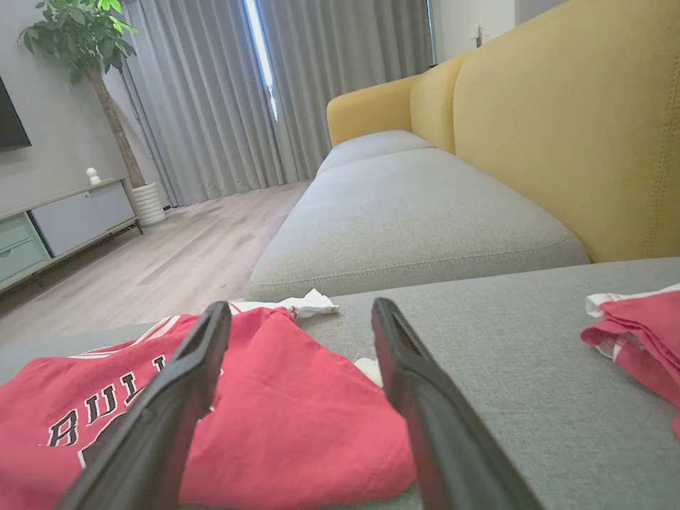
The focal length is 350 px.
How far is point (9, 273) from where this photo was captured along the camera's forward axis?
5.610 ft

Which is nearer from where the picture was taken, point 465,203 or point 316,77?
point 465,203

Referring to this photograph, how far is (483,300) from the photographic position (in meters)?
0.356

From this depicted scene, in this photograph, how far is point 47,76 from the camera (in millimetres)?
2532

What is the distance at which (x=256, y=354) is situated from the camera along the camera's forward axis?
0.840 ft

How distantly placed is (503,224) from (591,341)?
371mm

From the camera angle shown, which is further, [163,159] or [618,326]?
[163,159]

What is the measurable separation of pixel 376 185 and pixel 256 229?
1411mm

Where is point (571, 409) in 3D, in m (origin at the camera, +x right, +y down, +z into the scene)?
(0.139, 0.093, 0.217)

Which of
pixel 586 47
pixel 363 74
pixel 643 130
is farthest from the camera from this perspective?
pixel 363 74

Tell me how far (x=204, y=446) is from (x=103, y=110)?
3620 millimetres

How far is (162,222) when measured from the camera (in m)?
3.185

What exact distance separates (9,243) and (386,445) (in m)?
2.447

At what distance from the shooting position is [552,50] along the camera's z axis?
26.59 inches

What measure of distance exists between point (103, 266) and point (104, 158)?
4.533ft

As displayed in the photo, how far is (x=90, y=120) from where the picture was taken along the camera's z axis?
2903mm

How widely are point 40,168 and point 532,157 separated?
3.077 meters

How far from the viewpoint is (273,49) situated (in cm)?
330.7

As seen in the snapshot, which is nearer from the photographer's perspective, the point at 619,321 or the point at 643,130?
the point at 619,321

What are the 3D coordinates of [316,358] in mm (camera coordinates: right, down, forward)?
(-17, 77, 256)

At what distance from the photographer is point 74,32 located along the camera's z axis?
99.02 inches

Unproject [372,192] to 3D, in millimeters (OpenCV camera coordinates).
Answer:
(78, -157, 914)

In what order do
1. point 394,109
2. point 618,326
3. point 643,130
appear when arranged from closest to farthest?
1. point 618,326
2. point 643,130
3. point 394,109
